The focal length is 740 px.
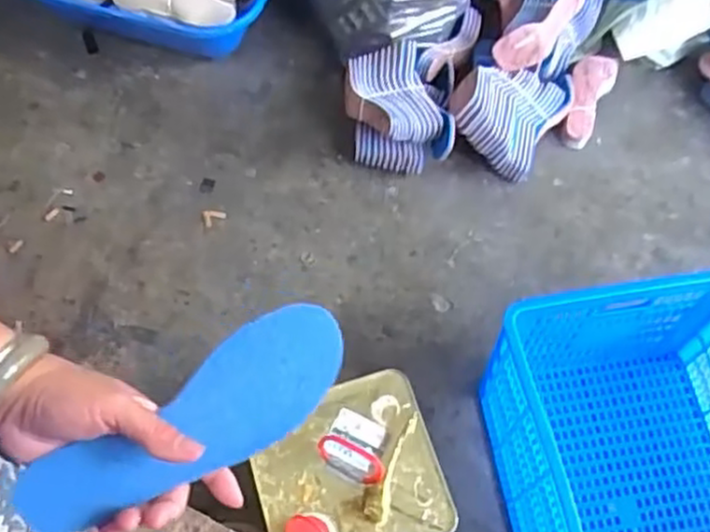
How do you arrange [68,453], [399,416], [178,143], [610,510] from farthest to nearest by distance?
[178,143] → [610,510] → [399,416] → [68,453]

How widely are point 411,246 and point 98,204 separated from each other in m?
0.676

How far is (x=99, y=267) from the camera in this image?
154.7 cm

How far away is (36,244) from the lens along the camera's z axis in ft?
5.152

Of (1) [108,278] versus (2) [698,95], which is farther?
(2) [698,95]

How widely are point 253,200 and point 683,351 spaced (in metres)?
0.904

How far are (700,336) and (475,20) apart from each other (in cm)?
90.8

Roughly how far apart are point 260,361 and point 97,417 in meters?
0.106

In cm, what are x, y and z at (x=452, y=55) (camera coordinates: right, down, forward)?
(21.3, -45.7, 168.4)

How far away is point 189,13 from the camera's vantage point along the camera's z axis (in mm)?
1589

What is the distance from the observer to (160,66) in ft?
5.787

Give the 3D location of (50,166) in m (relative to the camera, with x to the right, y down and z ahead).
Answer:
(-0.659, -0.211, 1.616)

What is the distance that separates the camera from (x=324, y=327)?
0.492 m

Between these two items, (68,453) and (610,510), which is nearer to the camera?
(68,453)

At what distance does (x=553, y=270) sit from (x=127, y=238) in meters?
0.896

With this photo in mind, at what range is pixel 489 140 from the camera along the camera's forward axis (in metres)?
1.574

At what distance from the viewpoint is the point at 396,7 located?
63.87 inches

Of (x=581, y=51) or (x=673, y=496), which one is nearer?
(x=673, y=496)

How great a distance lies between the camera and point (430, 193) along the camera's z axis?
161.4 centimetres

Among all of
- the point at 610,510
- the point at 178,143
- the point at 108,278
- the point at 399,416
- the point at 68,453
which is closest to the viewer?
the point at 68,453

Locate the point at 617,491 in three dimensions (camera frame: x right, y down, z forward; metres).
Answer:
(0.465, 0.401, 1.290)

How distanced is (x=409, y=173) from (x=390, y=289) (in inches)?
10.52

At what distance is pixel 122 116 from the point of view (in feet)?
5.665
